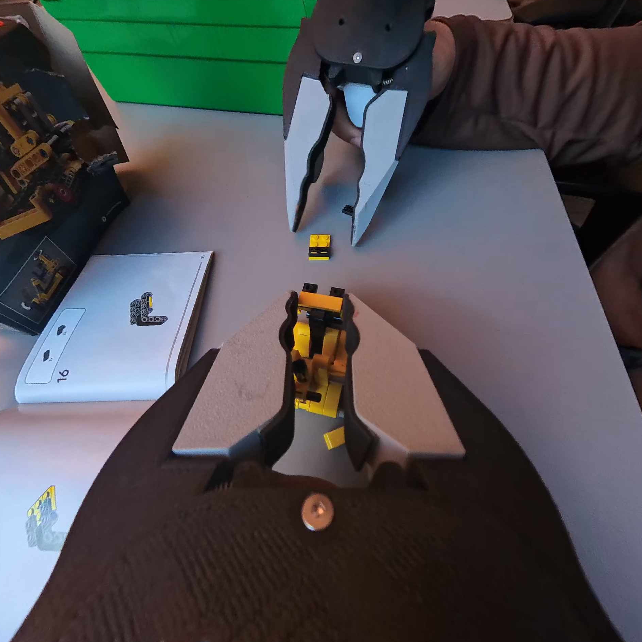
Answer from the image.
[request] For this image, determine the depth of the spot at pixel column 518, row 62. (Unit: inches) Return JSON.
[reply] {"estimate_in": 8.9}
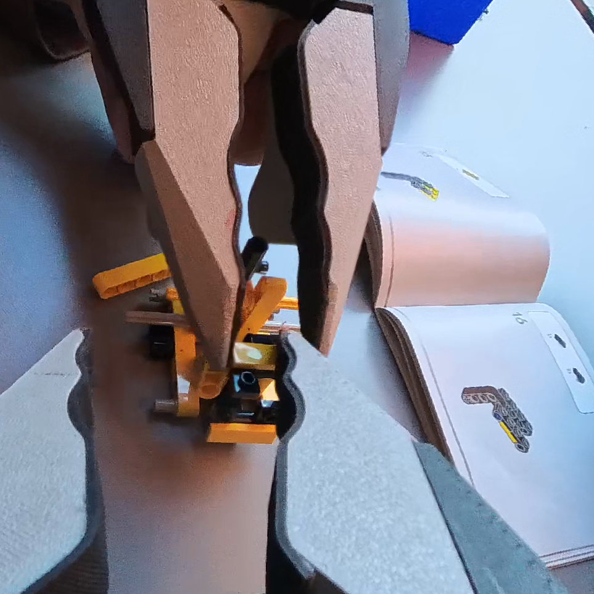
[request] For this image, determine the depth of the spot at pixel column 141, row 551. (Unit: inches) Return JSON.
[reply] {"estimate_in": 5.5}
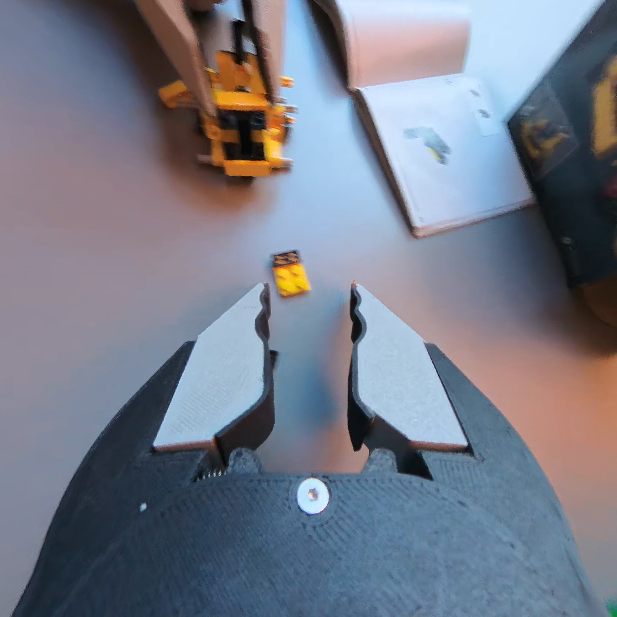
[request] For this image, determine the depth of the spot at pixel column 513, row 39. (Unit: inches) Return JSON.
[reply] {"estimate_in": 9.3}
